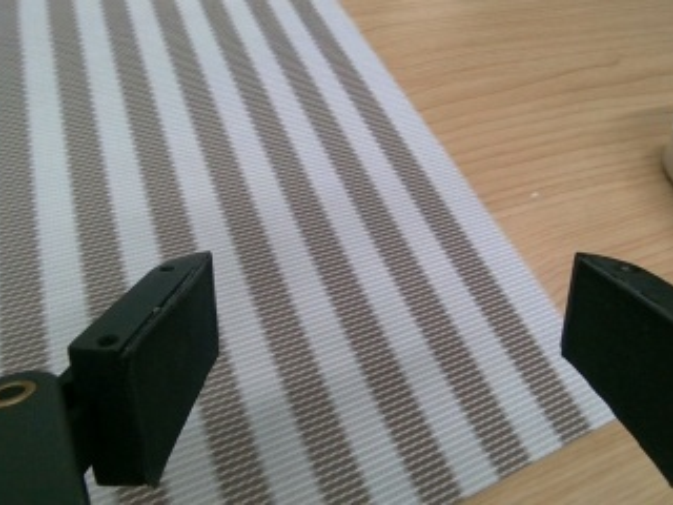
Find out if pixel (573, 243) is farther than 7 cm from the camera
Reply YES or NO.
YES.
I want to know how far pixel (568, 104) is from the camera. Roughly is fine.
22 cm.
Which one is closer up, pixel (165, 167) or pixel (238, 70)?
Pixel (165, 167).
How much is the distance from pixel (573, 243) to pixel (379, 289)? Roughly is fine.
8 cm.
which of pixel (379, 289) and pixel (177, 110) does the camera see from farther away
Pixel (177, 110).
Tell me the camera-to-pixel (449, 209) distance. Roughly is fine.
17 cm.
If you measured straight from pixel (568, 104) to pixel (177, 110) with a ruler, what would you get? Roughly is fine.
18 cm.
